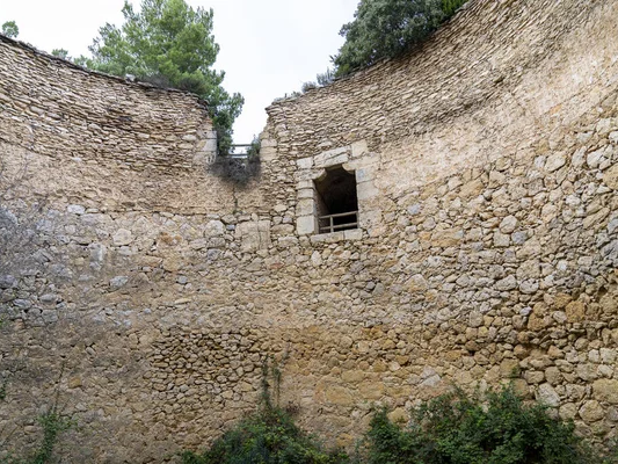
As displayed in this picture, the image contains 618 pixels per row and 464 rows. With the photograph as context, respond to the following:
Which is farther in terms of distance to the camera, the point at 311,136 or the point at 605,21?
the point at 311,136

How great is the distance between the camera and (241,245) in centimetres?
668

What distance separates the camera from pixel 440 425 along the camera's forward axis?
4.62 m

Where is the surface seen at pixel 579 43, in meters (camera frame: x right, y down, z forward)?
(2.74, -1.92, 4.55)

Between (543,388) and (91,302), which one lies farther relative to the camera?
(91,302)

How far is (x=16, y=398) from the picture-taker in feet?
17.3

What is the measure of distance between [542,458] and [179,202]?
18.4ft

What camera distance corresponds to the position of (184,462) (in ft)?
18.1

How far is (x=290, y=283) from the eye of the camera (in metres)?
6.29

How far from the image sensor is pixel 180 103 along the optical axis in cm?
749

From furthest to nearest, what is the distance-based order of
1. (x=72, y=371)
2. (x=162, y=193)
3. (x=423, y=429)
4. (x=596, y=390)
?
(x=162, y=193)
(x=72, y=371)
(x=423, y=429)
(x=596, y=390)

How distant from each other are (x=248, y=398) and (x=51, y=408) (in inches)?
96.0

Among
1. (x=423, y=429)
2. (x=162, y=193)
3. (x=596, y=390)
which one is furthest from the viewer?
(x=162, y=193)

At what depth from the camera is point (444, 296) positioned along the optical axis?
5269 millimetres

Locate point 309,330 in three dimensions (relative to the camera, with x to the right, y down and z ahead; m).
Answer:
(0.00, 1.32, 5.95)

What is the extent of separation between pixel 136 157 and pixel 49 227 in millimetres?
1686

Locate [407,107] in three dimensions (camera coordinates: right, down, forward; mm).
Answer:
(1403, -1778, 6327)

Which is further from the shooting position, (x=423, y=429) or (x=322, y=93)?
(x=322, y=93)

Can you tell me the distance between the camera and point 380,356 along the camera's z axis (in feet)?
18.0

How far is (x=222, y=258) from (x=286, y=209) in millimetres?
1235

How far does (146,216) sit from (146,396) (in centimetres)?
259

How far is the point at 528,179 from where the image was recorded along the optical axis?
487cm

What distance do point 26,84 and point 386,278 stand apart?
594 cm
